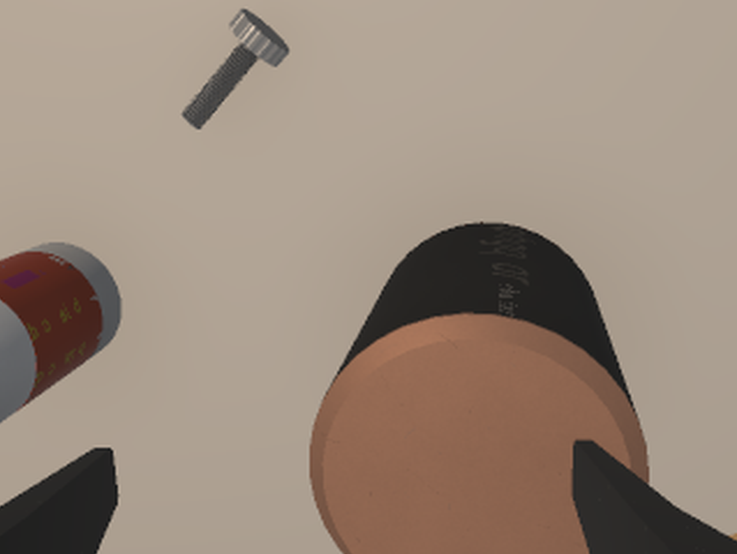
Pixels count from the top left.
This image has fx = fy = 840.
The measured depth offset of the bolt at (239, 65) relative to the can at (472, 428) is 9 centimeters.
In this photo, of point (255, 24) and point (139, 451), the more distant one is point (139, 451).
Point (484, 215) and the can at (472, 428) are 11 centimeters apart.
